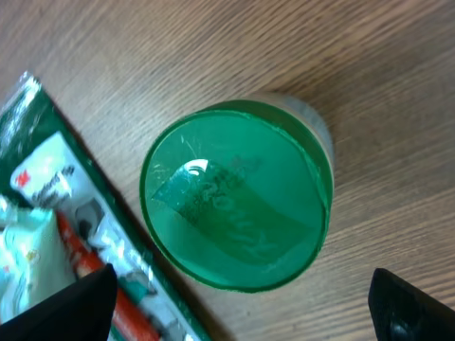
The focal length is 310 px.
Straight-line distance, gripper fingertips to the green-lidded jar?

roughly 0.033 m

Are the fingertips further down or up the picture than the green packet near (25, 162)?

down

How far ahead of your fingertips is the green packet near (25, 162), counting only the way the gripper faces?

roughly 0.129 m

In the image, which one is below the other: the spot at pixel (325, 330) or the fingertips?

the spot at pixel (325, 330)

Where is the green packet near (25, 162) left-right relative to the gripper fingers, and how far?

left by 0.158 m

